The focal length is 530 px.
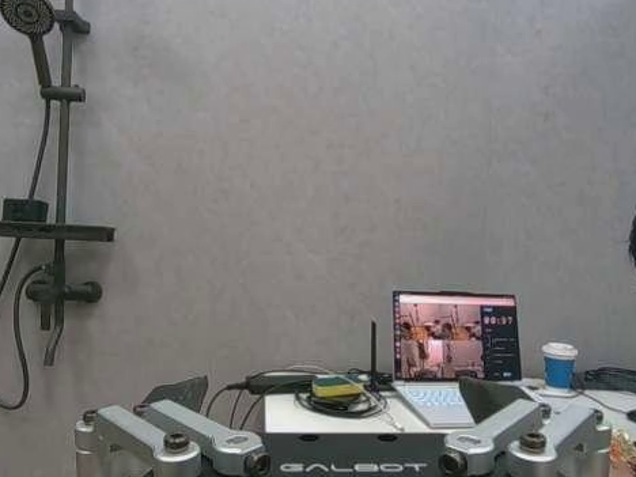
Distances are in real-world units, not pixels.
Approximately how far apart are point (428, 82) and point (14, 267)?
126.1 centimetres

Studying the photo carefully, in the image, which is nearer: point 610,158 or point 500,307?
point 500,307

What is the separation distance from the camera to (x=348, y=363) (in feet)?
5.002

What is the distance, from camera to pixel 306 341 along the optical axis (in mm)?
1512

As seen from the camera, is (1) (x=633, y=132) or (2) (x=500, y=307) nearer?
(2) (x=500, y=307)

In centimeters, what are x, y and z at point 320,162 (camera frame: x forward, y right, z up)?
(151.6, 0.6, 21.3)

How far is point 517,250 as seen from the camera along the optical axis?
5.172ft

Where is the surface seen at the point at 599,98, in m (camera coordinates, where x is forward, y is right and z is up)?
(1.601, 0.834, 0.414)

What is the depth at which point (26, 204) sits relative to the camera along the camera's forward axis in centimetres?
132.4

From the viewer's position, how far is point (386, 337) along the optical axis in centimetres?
152.1

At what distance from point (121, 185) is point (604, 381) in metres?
1.447

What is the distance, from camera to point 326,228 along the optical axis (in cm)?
151.8

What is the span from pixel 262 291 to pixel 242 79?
1.946ft

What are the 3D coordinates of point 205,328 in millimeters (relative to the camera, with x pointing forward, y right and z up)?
(1482, -315, -253)

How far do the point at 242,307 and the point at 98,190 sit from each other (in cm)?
50.9

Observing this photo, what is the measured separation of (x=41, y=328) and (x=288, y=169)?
2.523 feet

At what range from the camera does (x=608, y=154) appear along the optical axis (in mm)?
1604

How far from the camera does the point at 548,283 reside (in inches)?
62.47

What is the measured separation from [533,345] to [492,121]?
2.212ft

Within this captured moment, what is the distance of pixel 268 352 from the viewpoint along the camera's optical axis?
1500mm
